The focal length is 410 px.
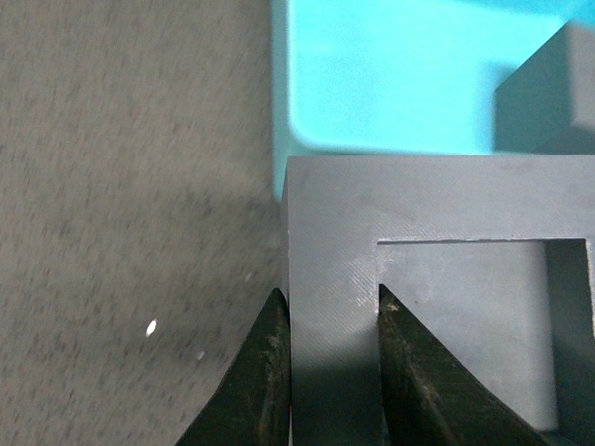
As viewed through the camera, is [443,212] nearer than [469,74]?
Yes

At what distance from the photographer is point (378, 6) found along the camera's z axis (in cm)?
37.3

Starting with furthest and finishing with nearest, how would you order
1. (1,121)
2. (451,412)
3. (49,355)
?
(1,121) > (49,355) > (451,412)

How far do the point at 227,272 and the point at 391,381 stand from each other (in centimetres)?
18.7

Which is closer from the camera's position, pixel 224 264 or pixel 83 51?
pixel 224 264

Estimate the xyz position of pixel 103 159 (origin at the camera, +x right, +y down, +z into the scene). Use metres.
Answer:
(-0.130, -0.042, 0.271)

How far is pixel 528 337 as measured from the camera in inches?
4.23

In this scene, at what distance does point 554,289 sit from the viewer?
0.349 ft

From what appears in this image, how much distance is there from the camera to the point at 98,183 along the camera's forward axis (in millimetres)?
265

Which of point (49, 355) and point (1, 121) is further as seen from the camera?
point (1, 121)

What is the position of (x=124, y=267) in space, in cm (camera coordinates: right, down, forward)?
(-10.7, 2.8, 25.0)

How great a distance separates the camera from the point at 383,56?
35.3cm

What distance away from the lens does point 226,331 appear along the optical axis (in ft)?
0.82

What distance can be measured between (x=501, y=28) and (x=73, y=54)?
38.1 centimetres

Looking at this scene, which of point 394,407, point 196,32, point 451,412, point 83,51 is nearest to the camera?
point 451,412

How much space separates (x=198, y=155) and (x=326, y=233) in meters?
0.22

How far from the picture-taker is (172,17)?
0.33 meters

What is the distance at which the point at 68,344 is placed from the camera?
0.751 feet

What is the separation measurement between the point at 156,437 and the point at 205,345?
0.180 ft

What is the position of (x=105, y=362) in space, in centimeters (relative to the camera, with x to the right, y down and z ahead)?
(-11.0, 8.0, 23.0)

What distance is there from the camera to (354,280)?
9.0cm

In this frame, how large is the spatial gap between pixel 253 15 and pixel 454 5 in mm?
198

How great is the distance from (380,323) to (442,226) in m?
0.03
